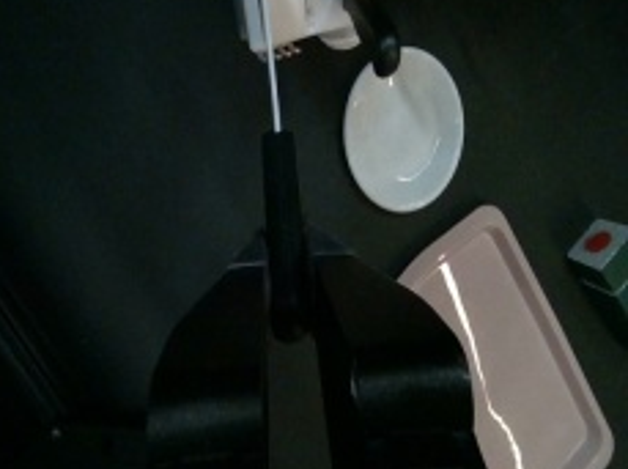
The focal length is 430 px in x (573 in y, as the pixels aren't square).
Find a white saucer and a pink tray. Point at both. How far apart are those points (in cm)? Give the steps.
White saucer: at (404, 130), depth ≈ 33.4 cm
Pink tray: at (544, 437), depth ≈ 36.6 cm
Gap across the image ≈ 23.5 cm
Depth gap = 36.6 - 33.4 = 3.2 cm
Total distance = √(gap across the image² + depth gap²) = √(23.5² + 3.2²) = 23.7 cm
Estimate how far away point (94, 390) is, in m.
0.345
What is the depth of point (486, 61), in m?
0.336
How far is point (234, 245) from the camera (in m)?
0.340
